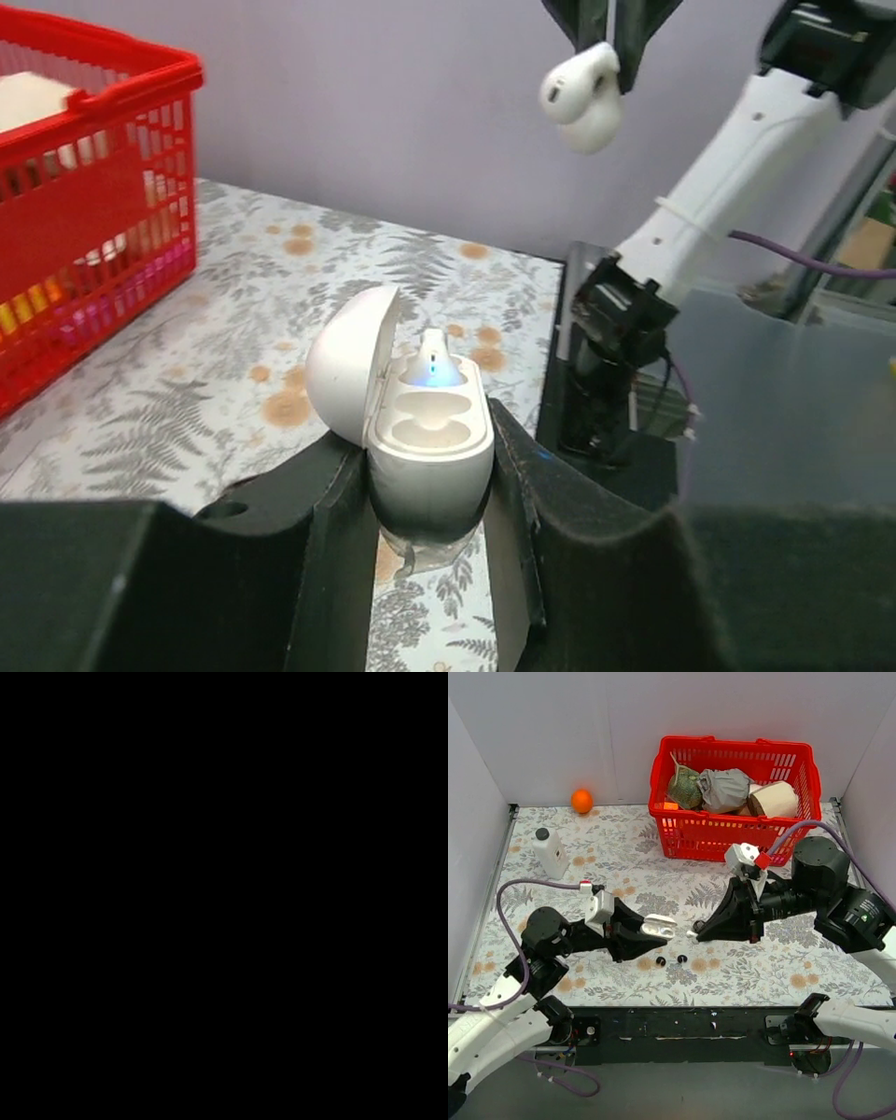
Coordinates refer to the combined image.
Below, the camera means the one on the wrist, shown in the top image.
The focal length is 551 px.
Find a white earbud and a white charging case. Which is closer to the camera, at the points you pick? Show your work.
White earbud: at (587, 98), depth ~ 13.6 cm
White charging case: at (422, 421), depth ~ 10.8 cm
Compare the depths: 10.8 < 13.6
Closer: white charging case
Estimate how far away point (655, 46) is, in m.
0.63
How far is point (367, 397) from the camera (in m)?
0.10
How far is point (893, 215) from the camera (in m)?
0.90
